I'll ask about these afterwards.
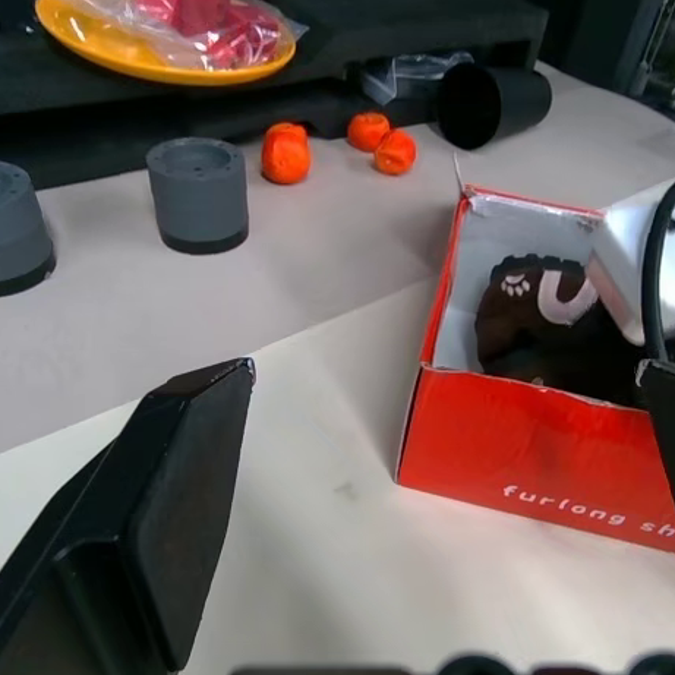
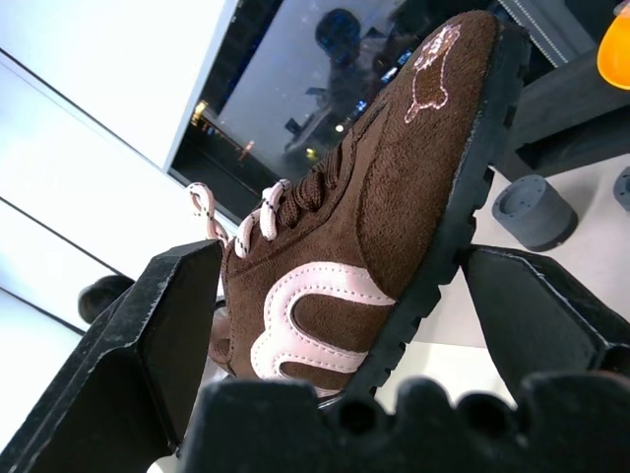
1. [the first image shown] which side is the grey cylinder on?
Left.
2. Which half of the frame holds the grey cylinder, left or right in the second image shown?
Right.
